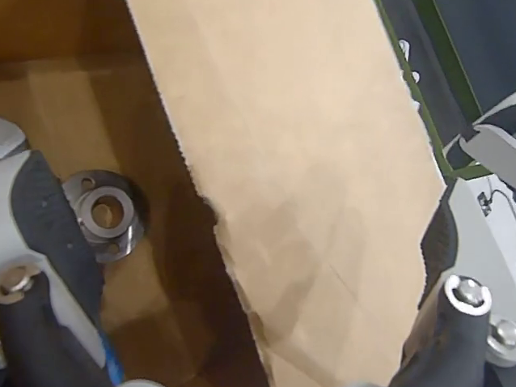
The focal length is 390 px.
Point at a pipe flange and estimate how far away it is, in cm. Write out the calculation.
Location: (111, 211)
Edge pixels: (93, 170), (130, 252)
Span in pixels = √((130 − 93)² + (252 − 170)²) = 90 px
Real span ≈ 5.5 cm
Depth = focal length × real span ÷ span in pixels = 390 × 5.5 ÷ 90 = 23.8 cm
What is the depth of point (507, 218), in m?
2.317
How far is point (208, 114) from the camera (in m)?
0.147
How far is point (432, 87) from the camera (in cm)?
105.6
